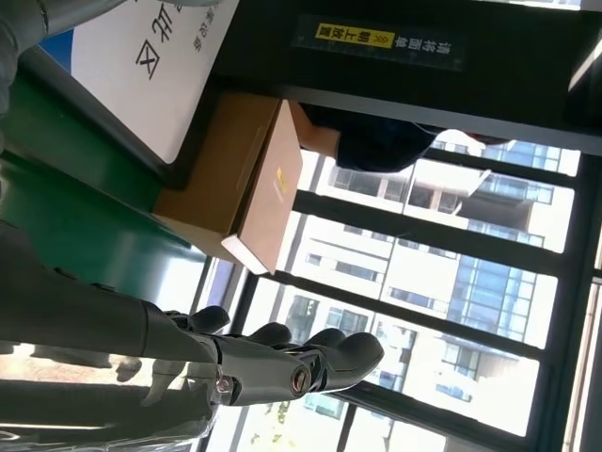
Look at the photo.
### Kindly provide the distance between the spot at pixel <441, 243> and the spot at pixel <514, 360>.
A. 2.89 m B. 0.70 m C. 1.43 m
B. 0.70 m

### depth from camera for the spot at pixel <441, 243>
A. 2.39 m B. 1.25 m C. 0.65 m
A. 2.39 m

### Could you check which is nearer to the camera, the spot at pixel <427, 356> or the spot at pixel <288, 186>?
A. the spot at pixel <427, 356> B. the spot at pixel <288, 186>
B. the spot at pixel <288, 186>

